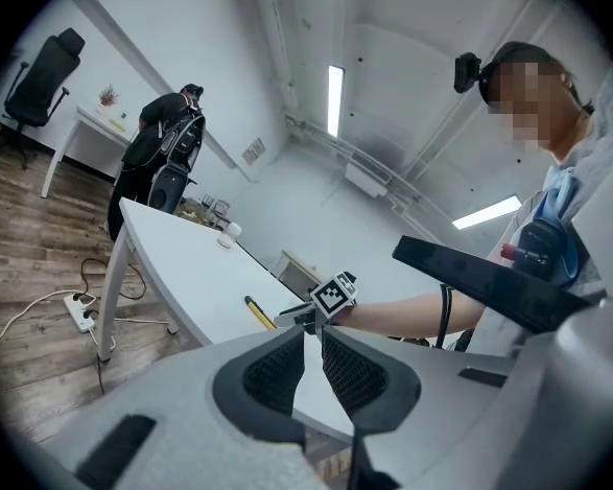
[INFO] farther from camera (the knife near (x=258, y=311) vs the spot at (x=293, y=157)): spot at (x=293, y=157)
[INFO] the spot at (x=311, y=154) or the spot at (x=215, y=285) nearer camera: spot at (x=215, y=285)
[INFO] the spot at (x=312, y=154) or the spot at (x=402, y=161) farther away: spot at (x=312, y=154)
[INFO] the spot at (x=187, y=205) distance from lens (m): 2.51
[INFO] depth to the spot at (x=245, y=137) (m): 2.75
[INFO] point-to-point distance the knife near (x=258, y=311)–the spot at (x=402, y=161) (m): 3.42
